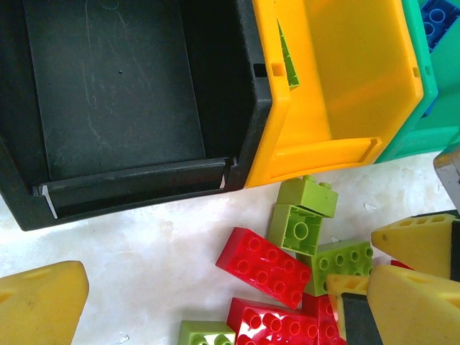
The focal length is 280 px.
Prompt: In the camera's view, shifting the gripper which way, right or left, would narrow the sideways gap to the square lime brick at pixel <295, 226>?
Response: right

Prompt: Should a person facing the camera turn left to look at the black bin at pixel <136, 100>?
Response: no

